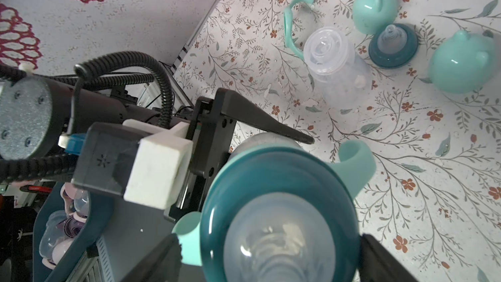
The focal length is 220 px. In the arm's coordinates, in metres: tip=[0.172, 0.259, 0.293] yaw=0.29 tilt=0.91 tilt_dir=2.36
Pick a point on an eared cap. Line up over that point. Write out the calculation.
Eared cap: pixel (373, 8)
Going straight down, the gripper lands at: (270, 249)
Gap right in the picture ≈ 0.045 m
Gap up in the picture ≈ 0.276 m
Picture right, in the arm's axes = (cos(yaw), sin(yaw)) = (cos(0.29), sin(0.29)) = (0.958, 0.286)
Picture up, in the arm's axes = (-sin(yaw), cos(yaw)) = (-0.286, 0.958)
Move = gap right × picture right + gap up × picture up = 0.045 × (0.958, 0.286) + 0.276 × (-0.286, 0.958) = (-0.036, 0.277) m
New position = tip + move = (0.172, 0.259) + (-0.036, 0.277) = (0.136, 0.536) m
Length of the move = √((-0.036)² + 0.277²) = 0.279 m
Already lined up (within 0.02 m)? 0.279 ≥ 0.02, so no
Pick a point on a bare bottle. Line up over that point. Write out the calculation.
Bare bottle: pixel (332, 60)
Going straight down, the gripper lands at: (270, 249)
Gap right in the picture ≈ -0.002 m
Gap up in the picture ≈ 0.158 m
Picture right, in the arm's axes = (cos(yaw), sin(yaw)) = (cos(0.29), sin(0.29)) = (0.958, 0.286)
Picture up, in the arm's axes = (-sin(yaw), cos(yaw)) = (-0.286, 0.958)
Move = gap right × picture right + gap up × picture up = -0.002 × (0.958, 0.286) + 0.158 × (-0.286, 0.958) = (-0.047, 0.151) m
New position = tip + move = (0.172, 0.259) + (-0.047, 0.151) = (0.125, 0.410) m
Length of the move = √((-0.047)² + 0.151²) = 0.158 m
Already lined up (within 0.02 m)? 0.158 ≥ 0.02, so no
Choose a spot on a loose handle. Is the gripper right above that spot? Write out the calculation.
Loose handle: pixel (288, 23)
Going straight down, the gripper lands at: (270, 249)
Gap right in the picture ≈ -0.090 m, ignoring height (the point only appears right of the landing spot because of the viewpoint)
Gap up in the picture ≈ 0.295 m
Picture right, in the arm's axes = (cos(yaw), sin(yaw)) = (cos(0.29), sin(0.29)) = (0.958, 0.286)
Picture up, in the arm's axes = (-sin(yaw), cos(yaw)) = (-0.286, 0.958)
Move = gap right × picture right + gap up × picture up = -0.090 × (0.958, 0.286) + 0.295 × (-0.286, 0.958) = (-0.171, 0.257) m
New position = tip + move = (0.172, 0.259) + (-0.171, 0.257) = (0.001, 0.516) m
Length of the move = √((-0.171)² + 0.257²) = 0.309 m
Lined up (within 0.02 m)? 0.309 ≥ 0.02, so no
